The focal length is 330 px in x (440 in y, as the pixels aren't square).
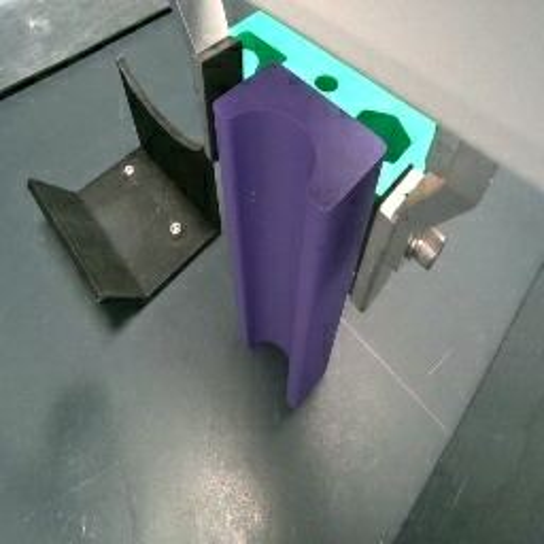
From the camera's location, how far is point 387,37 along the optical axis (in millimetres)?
66

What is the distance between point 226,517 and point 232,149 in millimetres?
162

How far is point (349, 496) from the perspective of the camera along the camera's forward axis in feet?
0.670

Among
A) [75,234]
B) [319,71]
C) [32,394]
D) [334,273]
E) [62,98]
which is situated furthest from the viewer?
[62,98]

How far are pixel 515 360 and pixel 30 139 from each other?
0.461 meters

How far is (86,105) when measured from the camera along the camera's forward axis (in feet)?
1.225

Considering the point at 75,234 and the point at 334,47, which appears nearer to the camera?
the point at 334,47

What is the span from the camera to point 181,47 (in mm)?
425

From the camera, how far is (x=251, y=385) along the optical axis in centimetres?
23.5

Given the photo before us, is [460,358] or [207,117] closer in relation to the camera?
[207,117]

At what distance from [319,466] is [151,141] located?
246 millimetres

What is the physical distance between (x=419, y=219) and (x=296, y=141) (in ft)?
0.171

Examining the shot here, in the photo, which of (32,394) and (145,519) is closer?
(145,519)

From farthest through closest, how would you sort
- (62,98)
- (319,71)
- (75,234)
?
(62,98) > (319,71) > (75,234)

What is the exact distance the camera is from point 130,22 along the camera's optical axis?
434 millimetres

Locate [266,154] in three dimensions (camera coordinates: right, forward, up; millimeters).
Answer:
(0, 139, 38)

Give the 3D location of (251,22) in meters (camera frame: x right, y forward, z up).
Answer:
(-0.015, 0.354, 0.203)

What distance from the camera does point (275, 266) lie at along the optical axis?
186 millimetres

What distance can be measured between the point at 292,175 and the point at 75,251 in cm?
17.9

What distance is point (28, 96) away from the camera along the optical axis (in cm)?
38.0

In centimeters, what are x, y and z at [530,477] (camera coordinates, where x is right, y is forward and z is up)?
(13.7, 17.1, -7.9)

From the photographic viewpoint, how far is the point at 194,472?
21.0 cm

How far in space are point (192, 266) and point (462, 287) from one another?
0.728 ft
